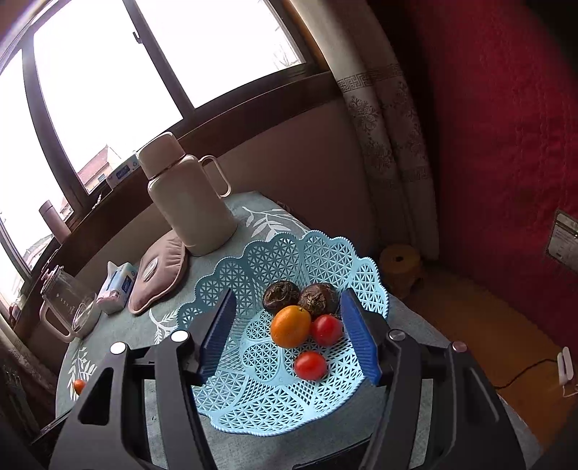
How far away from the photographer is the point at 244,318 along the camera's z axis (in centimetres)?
25.4

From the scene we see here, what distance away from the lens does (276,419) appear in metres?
0.124

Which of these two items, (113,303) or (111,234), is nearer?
(113,303)

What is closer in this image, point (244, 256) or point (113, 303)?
point (244, 256)

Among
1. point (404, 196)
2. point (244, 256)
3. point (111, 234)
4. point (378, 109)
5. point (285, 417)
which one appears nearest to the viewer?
point (285, 417)

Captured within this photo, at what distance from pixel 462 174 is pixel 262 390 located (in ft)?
2.930

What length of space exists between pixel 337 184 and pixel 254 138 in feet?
1.214

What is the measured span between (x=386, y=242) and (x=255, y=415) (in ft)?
3.377

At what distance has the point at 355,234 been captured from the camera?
0.965m

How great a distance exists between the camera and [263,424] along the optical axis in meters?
0.116

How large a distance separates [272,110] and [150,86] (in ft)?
1.519

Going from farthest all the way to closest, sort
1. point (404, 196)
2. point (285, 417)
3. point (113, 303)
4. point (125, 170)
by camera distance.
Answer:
1. point (404, 196)
2. point (125, 170)
3. point (113, 303)
4. point (285, 417)

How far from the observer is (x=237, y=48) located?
23.42 inches

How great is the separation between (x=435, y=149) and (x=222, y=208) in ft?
2.608

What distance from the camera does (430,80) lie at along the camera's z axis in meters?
0.514

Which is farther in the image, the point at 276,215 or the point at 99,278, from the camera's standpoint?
the point at 99,278

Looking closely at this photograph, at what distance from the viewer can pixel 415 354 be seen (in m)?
0.061

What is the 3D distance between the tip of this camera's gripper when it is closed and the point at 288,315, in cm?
6.7

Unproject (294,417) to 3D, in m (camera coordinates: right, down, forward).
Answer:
(0.006, 0.127, 0.120)

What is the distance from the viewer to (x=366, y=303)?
7.01 inches

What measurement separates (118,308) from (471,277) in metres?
1.294

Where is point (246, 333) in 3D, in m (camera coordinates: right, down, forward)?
(-0.046, 0.111, 0.237)

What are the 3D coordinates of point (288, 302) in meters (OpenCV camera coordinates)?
(0.002, 0.067, 0.225)

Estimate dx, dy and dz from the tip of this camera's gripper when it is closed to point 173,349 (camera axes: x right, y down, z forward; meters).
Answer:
(-0.041, 0.003, -0.064)

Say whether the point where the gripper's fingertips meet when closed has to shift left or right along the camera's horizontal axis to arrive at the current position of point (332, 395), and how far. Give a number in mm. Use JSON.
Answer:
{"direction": "right", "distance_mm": 31}

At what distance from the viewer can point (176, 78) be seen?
54.2cm

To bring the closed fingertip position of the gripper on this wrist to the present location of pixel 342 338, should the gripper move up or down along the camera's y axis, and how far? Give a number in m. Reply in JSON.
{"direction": "down", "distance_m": 0.056}
